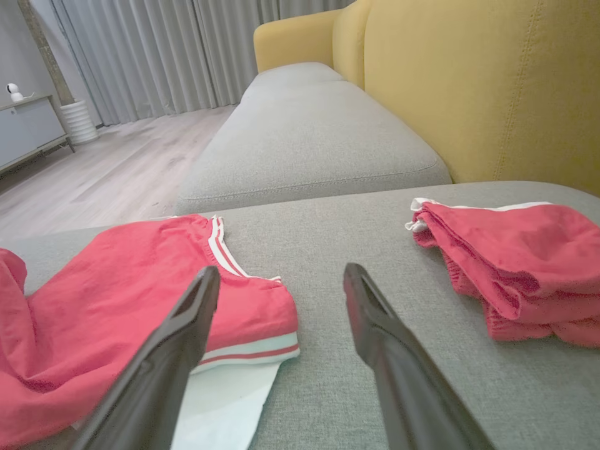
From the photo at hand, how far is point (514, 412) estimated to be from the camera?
16.8 cm

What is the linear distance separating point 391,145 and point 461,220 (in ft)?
1.41

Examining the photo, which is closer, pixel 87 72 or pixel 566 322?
pixel 566 322

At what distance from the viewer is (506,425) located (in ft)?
0.53

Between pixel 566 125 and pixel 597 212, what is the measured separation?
7.00 inches

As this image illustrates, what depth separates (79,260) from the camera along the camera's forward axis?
30.0cm

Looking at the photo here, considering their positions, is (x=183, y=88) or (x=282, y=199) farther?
(x=183, y=88)

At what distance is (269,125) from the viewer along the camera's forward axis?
0.84 m

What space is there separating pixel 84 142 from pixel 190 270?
3.46 metres

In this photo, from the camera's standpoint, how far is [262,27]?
8.300ft

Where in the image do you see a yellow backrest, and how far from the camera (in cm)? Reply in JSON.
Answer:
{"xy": [502, 81], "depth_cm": 48.3}

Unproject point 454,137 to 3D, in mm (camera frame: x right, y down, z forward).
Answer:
(292, -164, 613)

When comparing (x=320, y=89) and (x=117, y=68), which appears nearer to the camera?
(x=320, y=89)

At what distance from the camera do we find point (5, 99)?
232.5cm

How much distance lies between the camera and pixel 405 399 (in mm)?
64

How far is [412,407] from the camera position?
0.204ft

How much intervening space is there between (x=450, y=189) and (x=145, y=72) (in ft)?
12.78

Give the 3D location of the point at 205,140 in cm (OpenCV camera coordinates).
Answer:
(-71.3, -63.1, 231.6)
